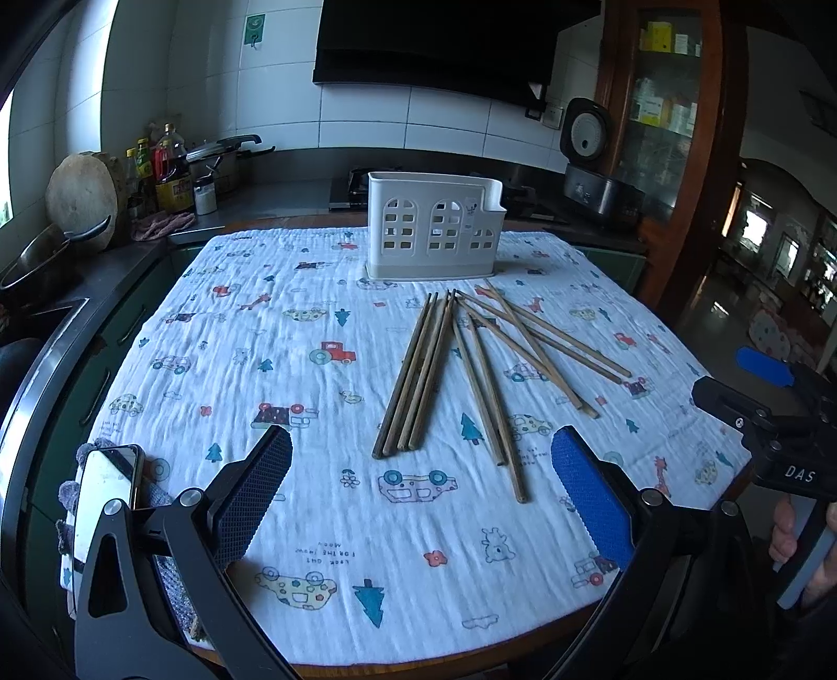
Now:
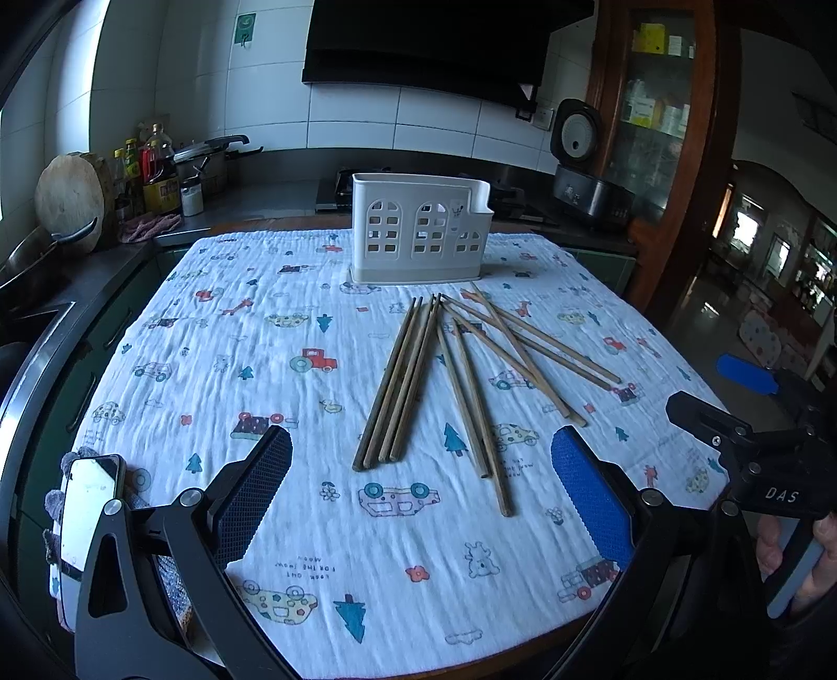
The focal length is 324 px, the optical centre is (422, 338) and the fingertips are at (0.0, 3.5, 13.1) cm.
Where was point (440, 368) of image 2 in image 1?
[456, 361]
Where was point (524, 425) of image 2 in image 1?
[538, 415]
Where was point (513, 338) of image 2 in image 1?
[527, 332]
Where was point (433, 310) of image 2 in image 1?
[449, 306]
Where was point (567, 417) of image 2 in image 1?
[579, 408]
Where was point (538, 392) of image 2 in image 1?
[551, 384]
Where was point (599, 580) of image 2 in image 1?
[611, 567]
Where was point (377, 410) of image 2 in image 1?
[395, 401]
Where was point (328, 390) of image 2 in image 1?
[348, 382]
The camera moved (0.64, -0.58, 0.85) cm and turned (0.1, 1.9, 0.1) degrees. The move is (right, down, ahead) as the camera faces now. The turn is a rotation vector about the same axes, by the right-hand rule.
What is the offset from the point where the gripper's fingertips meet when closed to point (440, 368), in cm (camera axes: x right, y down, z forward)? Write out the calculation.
In image 1: (456, 361)
Lens distortion: small
With the camera's turn undone = (456, 361) rotated by (-0.1, -1.9, -0.1) degrees = (445, 361)
Shift in y = 361 - 368 = -7 px, too small to triangulate
Estimated depth ≈ 31.5 cm
Right of the camera = (x - centre x) × depth / focal length = (440 - 422) × 31.5 / 324 = 1.8 cm
Down from the camera = (y - centre y) × depth / focal length = (368 - 338) × 31.5 / 324 = 2.9 cm
From the fingertips = (right, down, depth) - fingertips = (1.8, 2.9, 31.5) - (0.0, 3.5, 13.1) = (1.8, -0.6, 18.4) cm
Would the fingertips close on that exact spot? no
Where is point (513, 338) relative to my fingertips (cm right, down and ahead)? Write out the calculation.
In image 1: (527, 332)
Lens distortion: small
With the camera's turn undone = (527, 332) rotated by (-0.1, -1.9, -0.1) degrees = (515, 332)
Shift in y = 332 - 338 = -6 px, too small to triangulate
Estimated depth ≈ 35.2 cm
Right of the camera ≈ 10.2 cm
Down from the camera ≈ 0.0 cm
From the fingertips = (right, down, depth) - fingertips = (10.2, 0.0, 35.2) - (0.0, 3.5, 13.1) = (10.2, -3.5, 22.1) cm
Would the fingertips close on that exact spot? no
